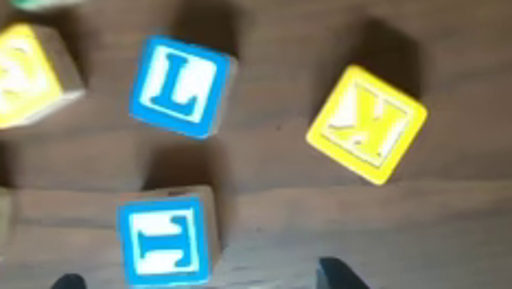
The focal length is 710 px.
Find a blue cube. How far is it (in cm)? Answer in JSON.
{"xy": [167, 237], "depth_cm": 25.1}
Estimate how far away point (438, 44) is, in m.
0.26
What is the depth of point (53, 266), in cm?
29.2
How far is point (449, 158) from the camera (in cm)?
26.1
